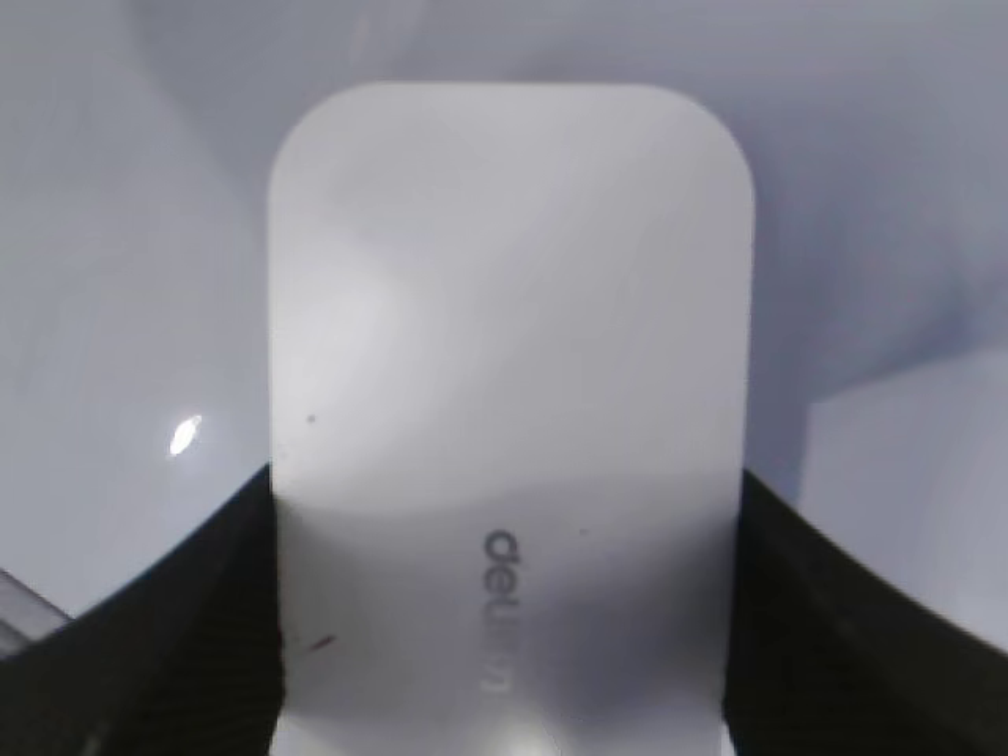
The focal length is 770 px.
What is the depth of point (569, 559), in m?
0.10
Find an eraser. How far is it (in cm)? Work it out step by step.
Position in the image: (504, 363)
Opposite edges: (271, 419), (744, 419)
Span in pixels = 744 - 271 = 473 px
Actual span ≈ 5.9 cm
Depth = focal length * actual span / span in pixels = 770 * 5.9 / 473 = 9.6 cm
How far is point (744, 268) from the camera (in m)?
0.09
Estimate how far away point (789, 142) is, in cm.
13.1
